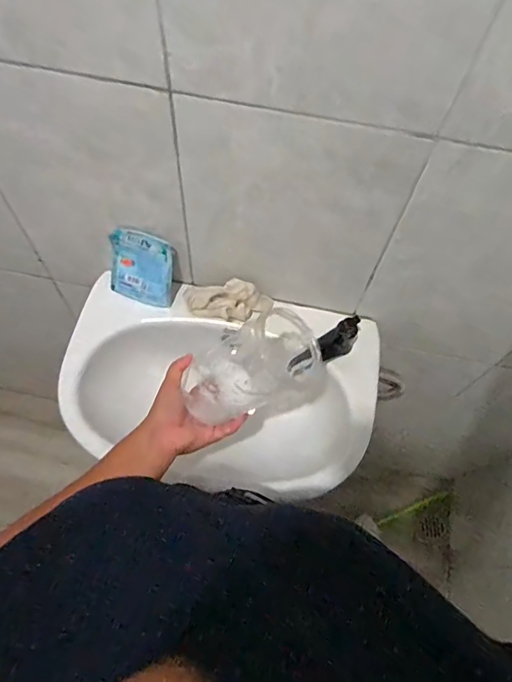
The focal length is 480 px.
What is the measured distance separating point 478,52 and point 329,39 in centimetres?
11.2

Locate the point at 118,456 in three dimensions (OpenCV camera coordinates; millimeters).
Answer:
(-147, 124, 515)

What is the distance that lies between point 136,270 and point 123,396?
185mm

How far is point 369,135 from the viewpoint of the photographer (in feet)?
1.46

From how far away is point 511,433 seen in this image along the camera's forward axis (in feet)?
3.39

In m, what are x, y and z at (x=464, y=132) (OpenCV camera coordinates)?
(0.182, -0.183, 0.419)

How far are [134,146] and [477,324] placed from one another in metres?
0.52

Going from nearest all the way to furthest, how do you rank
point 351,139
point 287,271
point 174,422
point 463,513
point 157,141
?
point 351,139
point 157,141
point 174,422
point 287,271
point 463,513

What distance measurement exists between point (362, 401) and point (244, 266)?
0.25 m

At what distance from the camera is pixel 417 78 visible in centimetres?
38.9

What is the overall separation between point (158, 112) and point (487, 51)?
289mm

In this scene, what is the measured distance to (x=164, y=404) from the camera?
56.5 cm

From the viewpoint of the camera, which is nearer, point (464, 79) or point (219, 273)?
point (464, 79)

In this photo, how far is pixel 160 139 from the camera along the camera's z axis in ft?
1.64

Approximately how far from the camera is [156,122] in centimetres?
48.0

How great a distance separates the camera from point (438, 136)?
429 millimetres

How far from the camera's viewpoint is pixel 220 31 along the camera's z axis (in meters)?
0.38

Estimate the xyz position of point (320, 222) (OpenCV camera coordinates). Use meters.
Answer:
(0.075, -0.138, 0.559)

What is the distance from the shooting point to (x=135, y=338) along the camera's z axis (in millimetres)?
716

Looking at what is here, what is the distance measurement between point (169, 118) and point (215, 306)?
0.27 m

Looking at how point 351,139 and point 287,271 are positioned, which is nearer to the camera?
point 351,139

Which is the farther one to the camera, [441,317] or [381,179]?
[441,317]

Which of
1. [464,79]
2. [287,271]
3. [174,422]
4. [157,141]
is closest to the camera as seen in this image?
[464,79]
